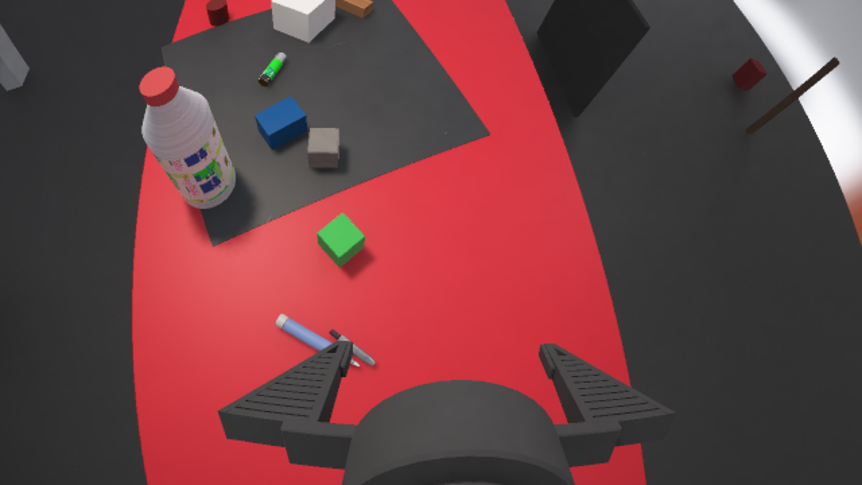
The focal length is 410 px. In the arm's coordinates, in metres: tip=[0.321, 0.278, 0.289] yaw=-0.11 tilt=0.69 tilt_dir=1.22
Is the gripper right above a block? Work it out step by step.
Block: at (341, 240)
Where the gripper would land if lowered vertically: (392, 371)
Gap right in the picture: about -0.056 m
Gap up in the picture: about 0.115 m
Picture right, in the arm's axes = (cos(yaw), sin(yaw)) = (cos(-0.11), sin(-0.11)) = (0.994, -0.110)
Picture up, in the arm's axes = (-sin(yaw), cos(yaw)) = (0.110, 0.994)
Move = gap right * picture right + gap up * picture up = -0.056 * (0.994, -0.110) + 0.115 * (0.110, 0.994) = (-0.043, 0.120) m
Target = tip + move = (0.321, 0.278) + (-0.043, 0.120) = (0.278, 0.398) m
Distance to move = sqrt((-0.043)^2 + 0.120^2) = 0.127 m
Lined up (within 0.02 m)? 0.127 >= 0.02, so no
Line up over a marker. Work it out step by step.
Marker: at (305, 334)
Where the gripper would land if lowered vertically: (392, 371)
Gap right in the picture: about -0.083 m
Gap up in the picture: about 0.028 m
Picture right, in the arm's axes = (cos(yaw), sin(yaw)) = (cos(-0.11), sin(-0.11)) = (0.994, -0.110)
Picture up, in the arm's axes = (-sin(yaw), cos(yaw)) = (0.110, 0.994)
Move = gap right * picture right + gap up * picture up = -0.083 * (0.994, -0.110) + 0.028 * (0.110, 0.994) = (-0.079, 0.037) m
Target = tip + move = (0.321, 0.278) + (-0.079, 0.037) = (0.242, 0.315) m
Distance to move = sqrt((-0.079)^2 + 0.037^2) = 0.087 m
Lined up before moving (within 0.02 m)? 0.087 >= 0.02, so no
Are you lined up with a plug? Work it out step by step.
Plug: at (357, 349)
Where the gripper would land if lowered vertically: (392, 371)
Gap right in the picture: about -0.034 m
Gap up in the picture: about 0.018 m
Picture right, in the arm's axes = (cos(yaw), sin(yaw)) = (cos(-0.11), sin(-0.11)) = (0.994, -0.110)
Picture up, in the arm's axes = (-sin(yaw), cos(yaw)) = (0.110, 0.994)
Move = gap right * picture right + gap up * picture up = -0.034 * (0.994, -0.110) + 0.018 * (0.110, 0.994) = (-0.032, 0.022) m
Target = tip + move = (0.321, 0.278) + (-0.032, 0.022) = (0.289, 0.300) m
Distance to move = sqrt((-0.032)^2 + 0.022^2) = 0.039 m
Lined up (within 0.02 m)? 0.039 >= 0.02, so no
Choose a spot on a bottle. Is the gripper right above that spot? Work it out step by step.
Bottle: at (186, 140)
Where the gripper would land if lowered vertically: (392, 371)
Gap right in the picture: about -0.191 m
Gap up in the picture: about 0.157 m
Picture right, in the arm's axes = (cos(yaw), sin(yaw)) = (cos(-0.11), sin(-0.11)) = (0.994, -0.110)
Picture up, in the arm's axes = (-sin(yaw), cos(yaw)) = (0.110, 0.994)
Move = gap right * picture right + gap up * picture up = -0.191 * (0.994, -0.110) + 0.157 * (0.110, 0.994) = (-0.173, 0.177) m
Target = tip + move = (0.321, 0.278) + (-0.173, 0.177) = (0.148, 0.455) m
Distance to move = sqrt((-0.173)^2 + 0.177^2) = 0.248 m
Lined up (within 0.02 m)? 0.248 >= 0.02, so no
